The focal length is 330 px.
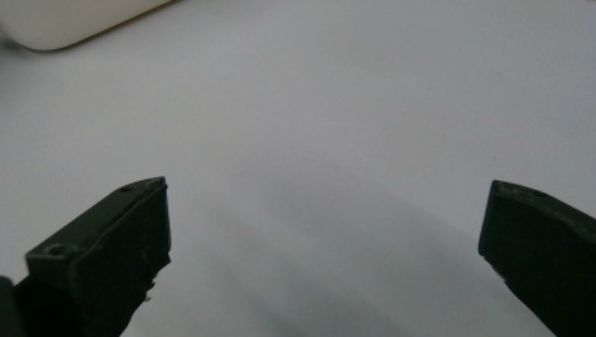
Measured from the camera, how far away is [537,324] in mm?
126

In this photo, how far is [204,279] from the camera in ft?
0.465

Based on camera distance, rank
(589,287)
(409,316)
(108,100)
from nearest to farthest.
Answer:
1. (589,287)
2. (409,316)
3. (108,100)

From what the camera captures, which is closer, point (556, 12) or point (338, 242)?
point (338, 242)

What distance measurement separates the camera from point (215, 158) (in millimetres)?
187

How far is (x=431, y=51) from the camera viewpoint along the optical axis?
0.247 metres

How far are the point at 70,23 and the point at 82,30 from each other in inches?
0.41

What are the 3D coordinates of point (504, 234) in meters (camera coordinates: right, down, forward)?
(0.052, 0.017, 0.082)

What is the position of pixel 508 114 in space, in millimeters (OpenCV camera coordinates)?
(129, -33, 199)

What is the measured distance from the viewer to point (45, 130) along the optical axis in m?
0.210

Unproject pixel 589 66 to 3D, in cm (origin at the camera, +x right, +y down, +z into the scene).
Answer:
(20.0, -7.0, 22.4)

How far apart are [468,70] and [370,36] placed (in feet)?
0.268

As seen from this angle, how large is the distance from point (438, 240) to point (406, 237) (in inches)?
0.56

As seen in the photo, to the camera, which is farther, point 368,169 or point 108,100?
point 108,100

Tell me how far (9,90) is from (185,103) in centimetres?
14.6

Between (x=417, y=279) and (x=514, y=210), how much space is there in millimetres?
69

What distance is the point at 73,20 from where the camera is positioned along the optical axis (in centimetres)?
26.0

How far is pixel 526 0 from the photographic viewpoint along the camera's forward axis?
29.3 cm

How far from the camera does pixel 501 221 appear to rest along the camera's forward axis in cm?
8.2

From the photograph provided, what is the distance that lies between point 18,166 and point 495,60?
32.4cm

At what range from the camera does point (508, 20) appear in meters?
0.271

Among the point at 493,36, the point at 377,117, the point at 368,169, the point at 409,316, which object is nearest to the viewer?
the point at 409,316

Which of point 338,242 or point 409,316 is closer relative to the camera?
point 409,316
